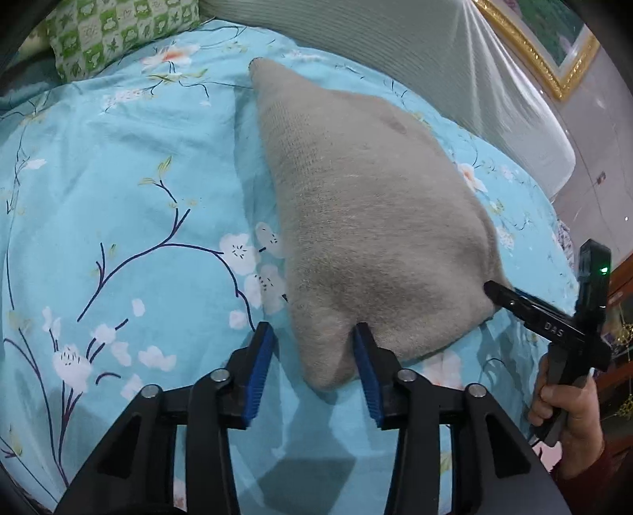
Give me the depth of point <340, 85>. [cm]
~29.1 centimeters
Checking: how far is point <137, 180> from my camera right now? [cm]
~12.6 centimeters
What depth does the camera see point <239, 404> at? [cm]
~6.5 centimeters
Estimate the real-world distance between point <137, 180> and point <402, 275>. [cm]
~17.4 centimeters
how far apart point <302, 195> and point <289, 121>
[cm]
~6.2 centimeters
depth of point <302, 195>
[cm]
~12.1 centimeters
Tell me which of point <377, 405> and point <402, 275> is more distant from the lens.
point <402, 275>
